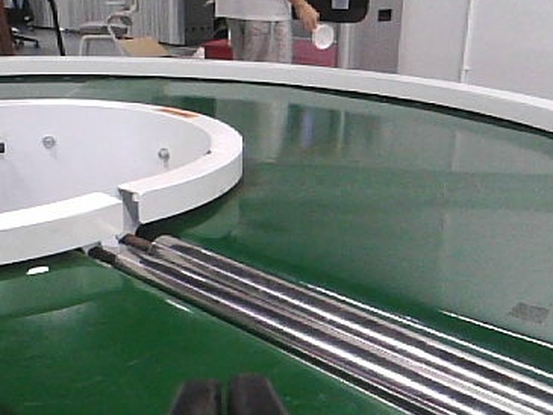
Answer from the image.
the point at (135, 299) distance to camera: 57.4 centimetres
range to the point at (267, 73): 160.8 centimetres
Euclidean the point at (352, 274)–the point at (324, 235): 9.4 centimetres
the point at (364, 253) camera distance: 69.2 centimetres
